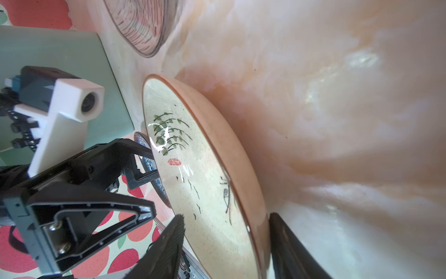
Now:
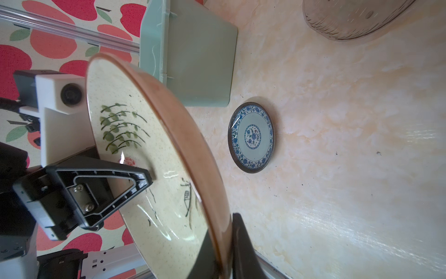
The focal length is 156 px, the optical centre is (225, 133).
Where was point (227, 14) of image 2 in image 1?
[84, 15]
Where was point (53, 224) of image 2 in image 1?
moved
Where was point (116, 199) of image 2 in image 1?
moved
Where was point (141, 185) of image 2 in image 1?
moved
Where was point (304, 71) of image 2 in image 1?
hidden
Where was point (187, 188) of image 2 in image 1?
moved
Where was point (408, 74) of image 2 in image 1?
[224, 97]
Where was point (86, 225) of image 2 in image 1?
moved
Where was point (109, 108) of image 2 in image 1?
moved
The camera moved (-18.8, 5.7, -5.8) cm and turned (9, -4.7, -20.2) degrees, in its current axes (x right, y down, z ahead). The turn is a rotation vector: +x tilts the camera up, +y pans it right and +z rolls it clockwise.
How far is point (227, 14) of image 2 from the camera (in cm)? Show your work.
Same point in image 1: (84, 15)
Lens distortion: small, but non-square pixels can throw off triangulation
Depth ≈ 44.9 cm
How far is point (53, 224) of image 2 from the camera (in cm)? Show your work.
Same point in image 1: it moved, so can't triangulate
Depth ≈ 14.4 cm
